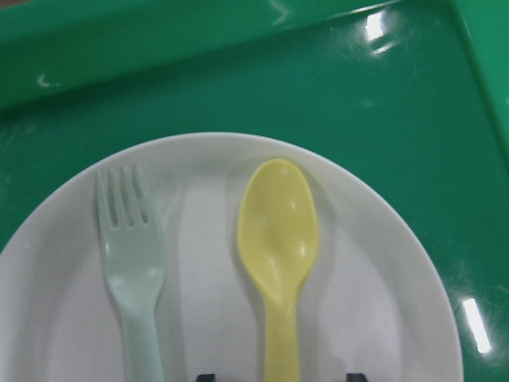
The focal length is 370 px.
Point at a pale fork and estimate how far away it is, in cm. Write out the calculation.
Position in the image: (131, 238)
Endpoints: (104, 277), (164, 271)
Size in pixels = √((164 - 104)² + (277 - 271)²) = 60 px
True size ≈ 2.4 cm
Depth = focal length × true size / size in pixels = 370 × 2.4 / 60 = 14.8 cm
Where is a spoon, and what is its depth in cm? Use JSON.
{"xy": [278, 239], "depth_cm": 15.0}
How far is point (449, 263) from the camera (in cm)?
16.5
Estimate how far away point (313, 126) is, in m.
0.170
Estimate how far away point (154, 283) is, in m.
0.150
